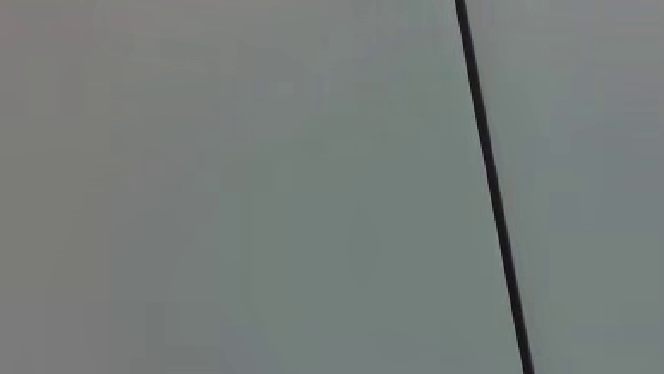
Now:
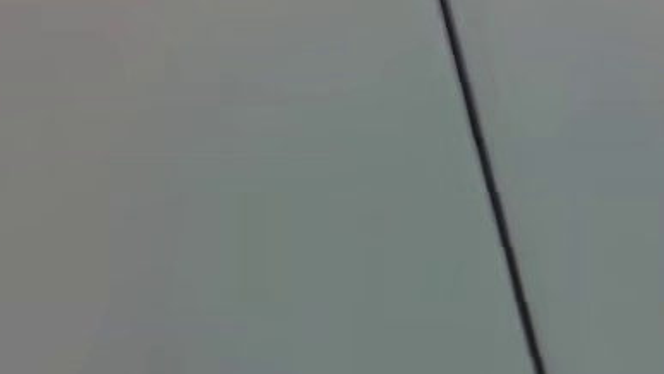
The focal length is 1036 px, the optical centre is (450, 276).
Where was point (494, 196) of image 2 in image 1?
[496, 197]
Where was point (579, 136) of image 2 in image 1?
[584, 144]
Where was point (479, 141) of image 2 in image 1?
[484, 141]
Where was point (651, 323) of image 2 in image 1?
[645, 335]
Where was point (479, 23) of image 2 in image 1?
[493, 25]
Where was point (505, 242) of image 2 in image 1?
[503, 244]
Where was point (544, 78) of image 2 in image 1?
[554, 84]
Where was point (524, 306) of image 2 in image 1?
[518, 308]
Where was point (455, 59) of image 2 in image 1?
[466, 58]
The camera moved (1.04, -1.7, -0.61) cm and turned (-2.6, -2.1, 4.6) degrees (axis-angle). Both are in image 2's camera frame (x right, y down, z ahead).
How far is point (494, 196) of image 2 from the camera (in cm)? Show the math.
Match in image 1: (496, 197)
Lens distortion: small
With the camera's turn undone = (496, 197) rotated by (2.6, 2.1, -4.6) degrees = (526, 144)
Parallax in y = 144 − 196 = -52 px
Pixels from centre = 144 − 276 = -132 px
Depth = (focal length × move down − pixels from centre × move ahead) ÷ parallax = (1036 × (-1.7) − (-132) × (-0.61)) ÷ (-52) = (-1761.2 − 80.52) ÷ (-52) = -1841.72 ÷ (-52) = 35.4 cm
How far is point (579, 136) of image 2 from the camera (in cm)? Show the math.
Match in image 1: (584, 144)
Lens distortion: small
With the camera's turn undone = (584, 144) rotated by (2.6, 2.1, -4.6) degrees = (611, 83)
Parallax in y = 83 − 136 = -53 px
Pixels from centre = 83 − 276 = -193 px
Depth = (focal length × move down − pixels from centre × move ahead) ÷ parallax = (1036 × (-1.7) − (-193) × (-0.61)) ÷ (-53) = (-1761.2 − 117.73) ÷ (-53) = -1878.93 ÷ (-53) = 35.5 cm
